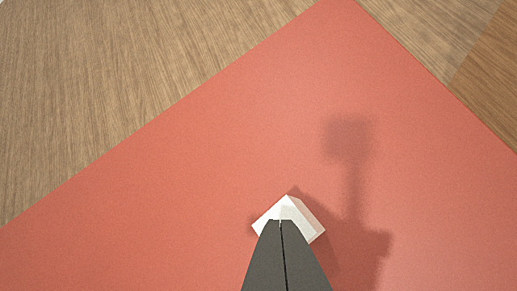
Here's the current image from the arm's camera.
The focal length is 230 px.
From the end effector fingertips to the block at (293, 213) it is 32 millimeters.
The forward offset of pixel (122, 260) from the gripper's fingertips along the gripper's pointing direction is 65 millimeters.
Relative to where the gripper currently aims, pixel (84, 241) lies 246 millimeters to the left and 155 millimeters down.
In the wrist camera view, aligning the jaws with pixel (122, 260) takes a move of 175 millimeters to the left and 146 millimeters down.
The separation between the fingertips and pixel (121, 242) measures 240 millimeters.
